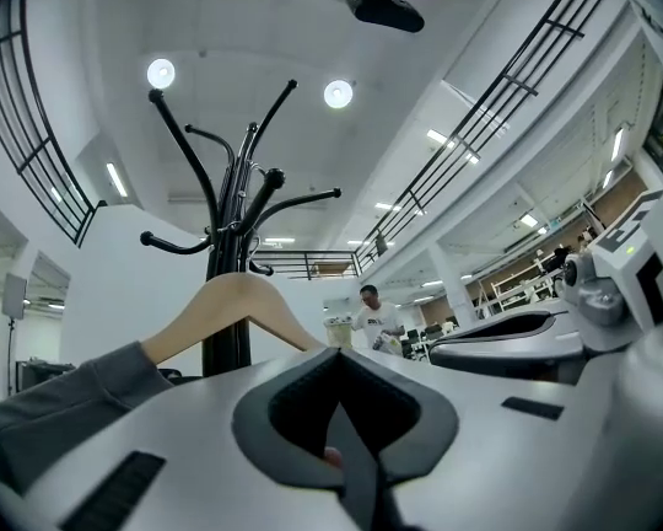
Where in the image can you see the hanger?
(233, 307)

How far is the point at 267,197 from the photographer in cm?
20.9

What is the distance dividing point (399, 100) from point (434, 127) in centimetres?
136.3

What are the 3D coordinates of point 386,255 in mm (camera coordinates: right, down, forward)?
(1181, -224, 3900)

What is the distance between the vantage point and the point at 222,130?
136.49 inches

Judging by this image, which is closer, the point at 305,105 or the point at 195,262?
the point at 195,262

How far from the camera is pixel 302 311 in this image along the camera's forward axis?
8.476ft

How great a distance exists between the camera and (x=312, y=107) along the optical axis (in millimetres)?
3453

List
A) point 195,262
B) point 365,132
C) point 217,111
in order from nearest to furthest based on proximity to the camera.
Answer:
point 195,262, point 217,111, point 365,132

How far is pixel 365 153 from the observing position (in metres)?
4.741

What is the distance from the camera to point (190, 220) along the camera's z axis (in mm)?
5411

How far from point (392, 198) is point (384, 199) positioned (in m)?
0.295

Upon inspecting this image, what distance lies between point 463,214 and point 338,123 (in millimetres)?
3649

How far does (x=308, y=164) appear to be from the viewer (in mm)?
4835

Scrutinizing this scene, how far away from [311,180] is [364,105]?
258.2 centimetres

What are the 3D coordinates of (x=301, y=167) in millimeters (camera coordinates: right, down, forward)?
(-879, -2807, 4916)

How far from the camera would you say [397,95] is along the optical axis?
10.885 feet

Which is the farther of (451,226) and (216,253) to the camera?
(451,226)

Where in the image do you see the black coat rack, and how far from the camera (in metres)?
[233,209], 0.295 metres
